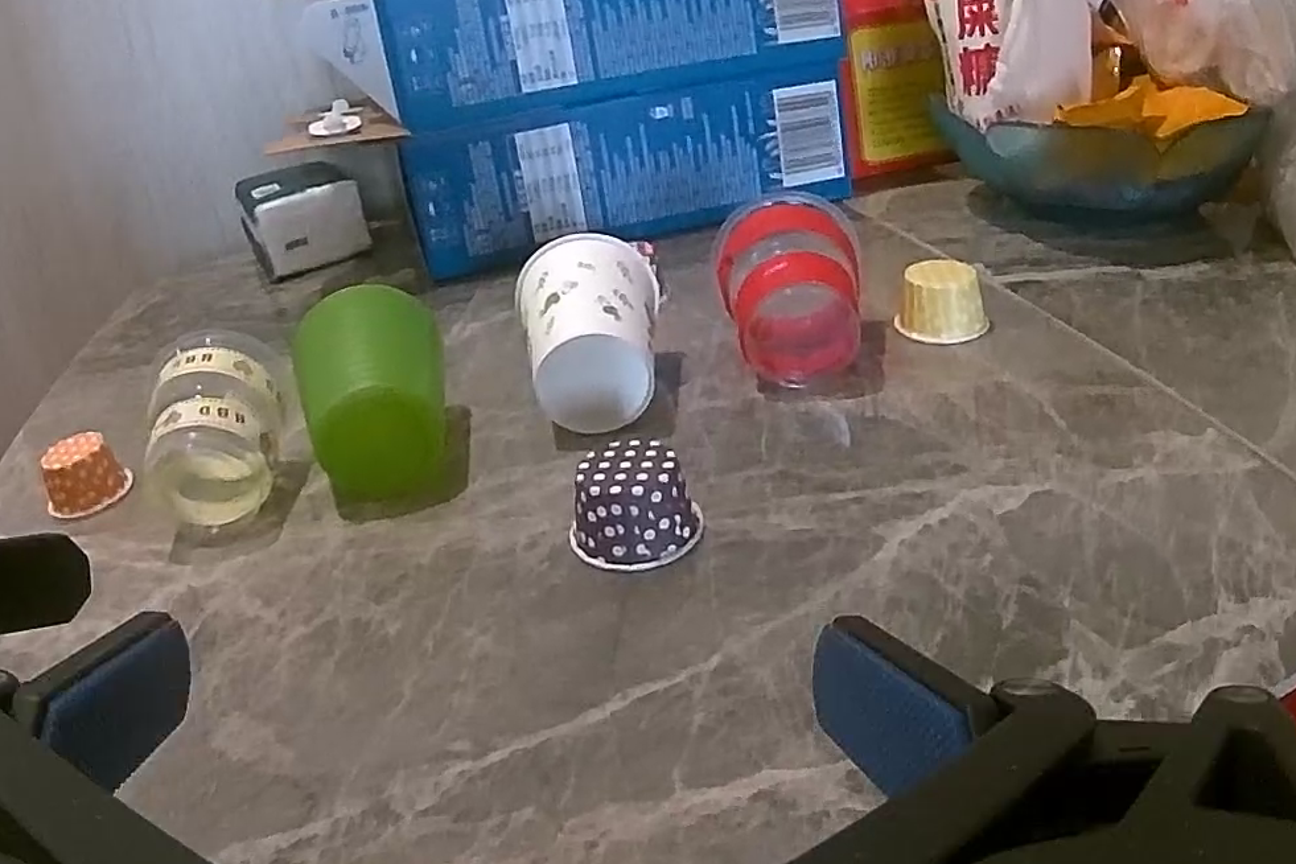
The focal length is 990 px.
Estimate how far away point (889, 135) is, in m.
0.663
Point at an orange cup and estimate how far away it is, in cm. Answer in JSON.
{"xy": [86, 473], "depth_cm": 44.7}
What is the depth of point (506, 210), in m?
0.631
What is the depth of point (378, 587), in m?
0.353
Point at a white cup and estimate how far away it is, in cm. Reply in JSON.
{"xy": [595, 332], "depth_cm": 39.8}
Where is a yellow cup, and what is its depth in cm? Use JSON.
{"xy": [943, 303], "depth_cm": 42.3}
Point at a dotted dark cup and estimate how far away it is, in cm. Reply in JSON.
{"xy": [636, 509], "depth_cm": 32.7}
